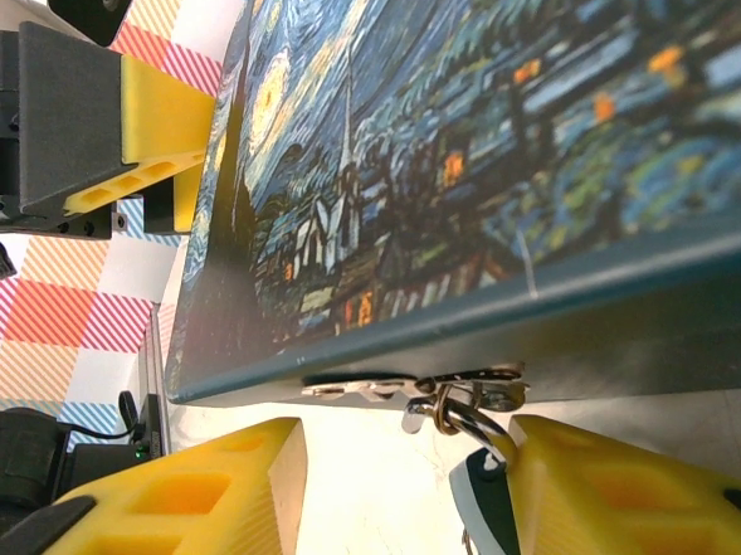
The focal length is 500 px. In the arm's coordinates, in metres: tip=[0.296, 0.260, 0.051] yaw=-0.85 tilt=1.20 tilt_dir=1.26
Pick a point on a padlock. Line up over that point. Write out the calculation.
Padlock: at (481, 505)
Spot straight below the gripper: (471, 446)
Gap right in the image ~ 0.001 m
Gap up in the image ~ -0.011 m
Image right, in the arm's axes = (cos(yaw), sin(yaw)) = (cos(-0.85), sin(-0.85)) = (0.660, -0.751)
Image up, in the arm's axes = (-sin(yaw), cos(yaw)) = (0.751, 0.660)
Move = gap right * image right + gap up * image up = 0.001 * (0.660, -0.751) + (-0.011) * (0.751, 0.660) = (-0.008, -0.008) m
New position = tip + move = (0.296, 0.260) + (-0.008, -0.008) = (0.288, 0.252) m
Distance to move = sqrt((-0.008)**2 + (-0.008)**2) = 0.011 m
Lined up before moving (within 0.02 m)? 0.011 < 0.02, so yes
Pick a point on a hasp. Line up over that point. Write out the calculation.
Hasp: at (415, 389)
Spot straight below the gripper: (471, 446)
Gap right in the image ~ 0.025 m, after correcting for the viewing angle (in raw pixels, the point is left of the landing spot)
Gap up in the image ~ 0.004 m
Image right, in the arm's axes = (cos(yaw), sin(yaw)) = (cos(-0.85), sin(-0.85)) = (0.660, -0.751)
Image up, in the arm's axes = (-sin(yaw), cos(yaw)) = (0.751, 0.660)
Move = gap right * image right + gap up * image up = 0.025 * (0.660, -0.751) + 0.004 * (0.751, 0.660) = (0.020, -0.016) m
New position = tip + move = (0.296, 0.260) + (0.020, -0.016) = (0.316, 0.244) m
Distance to move = sqrt(0.020**2 + (-0.016)**2) = 0.026 m
Lined up before moving (within 0.02 m)? 0.026 >= 0.02, so no
